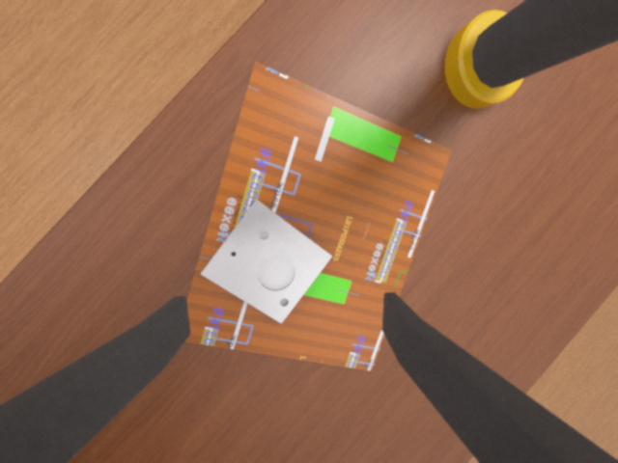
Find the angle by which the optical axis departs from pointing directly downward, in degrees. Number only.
15

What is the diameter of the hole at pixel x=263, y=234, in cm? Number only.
1

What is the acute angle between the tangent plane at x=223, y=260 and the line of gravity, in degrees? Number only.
90

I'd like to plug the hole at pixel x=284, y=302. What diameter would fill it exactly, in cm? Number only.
1

